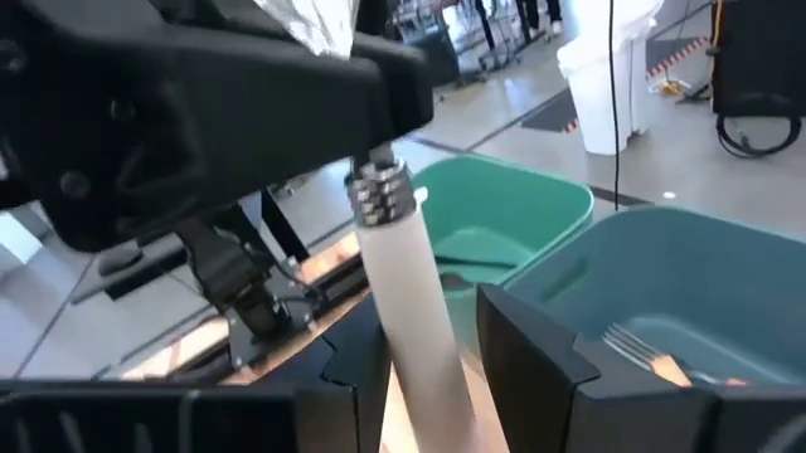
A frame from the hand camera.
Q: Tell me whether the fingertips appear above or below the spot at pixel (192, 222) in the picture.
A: below
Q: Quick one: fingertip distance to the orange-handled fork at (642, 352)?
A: 33.8 cm
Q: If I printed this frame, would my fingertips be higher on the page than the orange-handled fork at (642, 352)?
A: yes
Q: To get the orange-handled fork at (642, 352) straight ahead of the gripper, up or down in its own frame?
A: down
